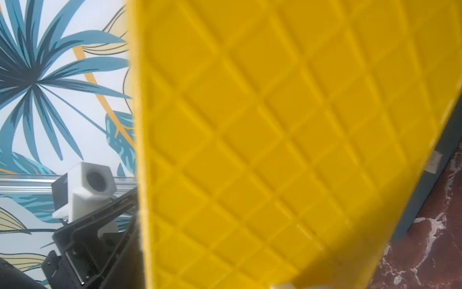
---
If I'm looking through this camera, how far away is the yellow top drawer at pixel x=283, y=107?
6.5 cm.
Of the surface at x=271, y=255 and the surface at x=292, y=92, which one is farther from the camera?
the surface at x=271, y=255
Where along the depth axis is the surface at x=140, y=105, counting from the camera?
6.1 cm, roughly.
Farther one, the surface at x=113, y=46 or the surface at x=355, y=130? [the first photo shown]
The farther one is the surface at x=113, y=46.
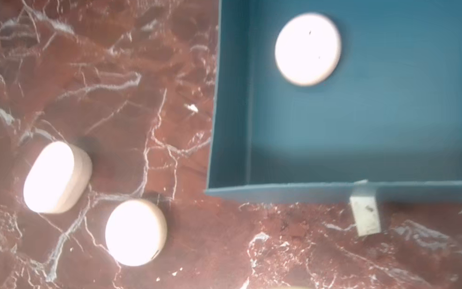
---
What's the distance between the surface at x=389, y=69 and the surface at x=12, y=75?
It's about 37.7 cm.
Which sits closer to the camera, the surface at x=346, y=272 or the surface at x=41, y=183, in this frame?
The surface at x=346, y=272, I think.
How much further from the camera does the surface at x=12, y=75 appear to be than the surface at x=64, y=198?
9.3 cm farther.
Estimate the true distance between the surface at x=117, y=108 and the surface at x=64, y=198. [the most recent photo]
Close to 8.7 cm.
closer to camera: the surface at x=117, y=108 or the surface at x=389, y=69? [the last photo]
the surface at x=389, y=69
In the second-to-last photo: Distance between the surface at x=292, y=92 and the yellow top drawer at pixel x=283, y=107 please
My estimate is 0.3 cm.
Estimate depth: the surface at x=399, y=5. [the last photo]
The camera is 23.6 cm from the surface at x=399, y=5.
